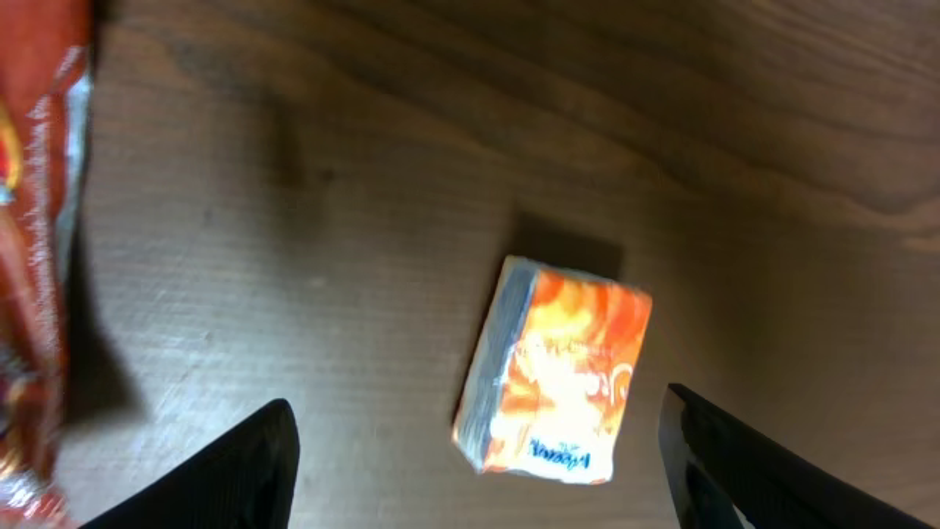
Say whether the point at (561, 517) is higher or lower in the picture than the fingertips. lower
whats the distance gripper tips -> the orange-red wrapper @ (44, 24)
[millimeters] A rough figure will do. about 141 millimeters
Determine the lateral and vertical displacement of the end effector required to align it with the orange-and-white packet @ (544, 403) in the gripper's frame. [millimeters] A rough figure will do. 26 millimeters to the right; 38 millimeters down
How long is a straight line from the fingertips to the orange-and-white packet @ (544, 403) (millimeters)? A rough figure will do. about 72 millimeters
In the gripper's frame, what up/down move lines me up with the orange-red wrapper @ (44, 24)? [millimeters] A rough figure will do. 76 millimeters up
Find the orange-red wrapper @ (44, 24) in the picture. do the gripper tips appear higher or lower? lower
